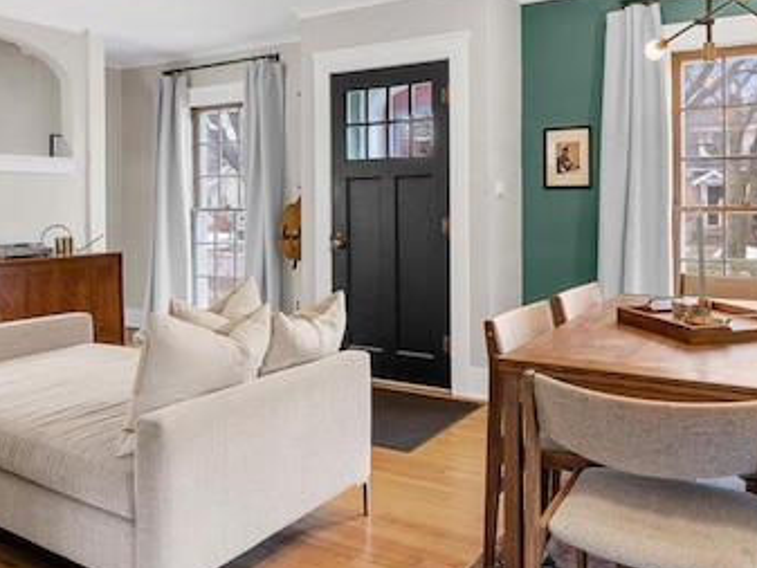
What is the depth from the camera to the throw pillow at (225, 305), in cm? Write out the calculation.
Edge pixels: (171, 315), (260, 290)
Physical size across the view ≈ 36.1 cm
Size in the image = √((260 − 171)² + (315 − 290)²) = 92 px
Focal length ≈ 670 px
Distance from the camera = focal length × physical size ÷ size in the image = 670 × 36.1 ÷ 92 = 262.9 cm
